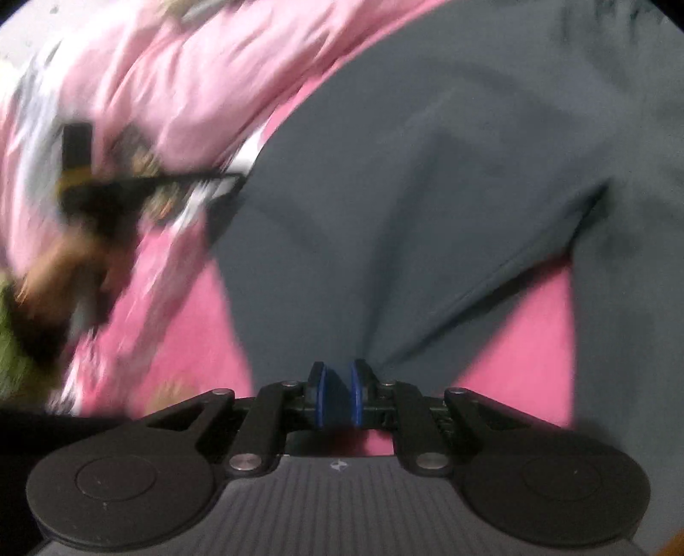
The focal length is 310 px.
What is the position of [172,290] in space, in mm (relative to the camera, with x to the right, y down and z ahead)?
(-159, -5, 278)

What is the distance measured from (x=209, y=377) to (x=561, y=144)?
26.1 cm

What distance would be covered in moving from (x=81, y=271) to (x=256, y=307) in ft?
0.509

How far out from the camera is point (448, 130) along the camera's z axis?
0.154m

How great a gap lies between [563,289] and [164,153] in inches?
17.02

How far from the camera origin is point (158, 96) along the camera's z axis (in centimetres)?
29.1

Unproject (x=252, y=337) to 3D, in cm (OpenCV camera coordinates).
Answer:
(-5.5, 2.6, 19.8)

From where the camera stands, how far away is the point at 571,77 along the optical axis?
0.384ft

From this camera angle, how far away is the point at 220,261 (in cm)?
24.7

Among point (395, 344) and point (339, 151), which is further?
point (339, 151)

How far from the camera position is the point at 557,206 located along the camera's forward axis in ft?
0.359

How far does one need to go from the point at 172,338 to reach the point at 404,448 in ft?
0.834

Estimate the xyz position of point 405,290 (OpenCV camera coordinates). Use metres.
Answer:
(0.030, -0.002, 0.145)

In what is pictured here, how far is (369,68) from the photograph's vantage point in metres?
0.218

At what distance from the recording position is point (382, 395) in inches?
3.96

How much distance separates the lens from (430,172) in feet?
0.507

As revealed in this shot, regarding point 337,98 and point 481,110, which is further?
point 337,98

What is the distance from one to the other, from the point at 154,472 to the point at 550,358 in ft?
0.423

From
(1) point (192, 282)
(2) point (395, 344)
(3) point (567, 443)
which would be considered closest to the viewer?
(3) point (567, 443)

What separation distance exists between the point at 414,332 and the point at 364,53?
25.3 centimetres

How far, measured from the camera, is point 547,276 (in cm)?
11.3

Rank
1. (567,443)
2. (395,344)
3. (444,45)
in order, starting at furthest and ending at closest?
1. (444,45)
2. (395,344)
3. (567,443)
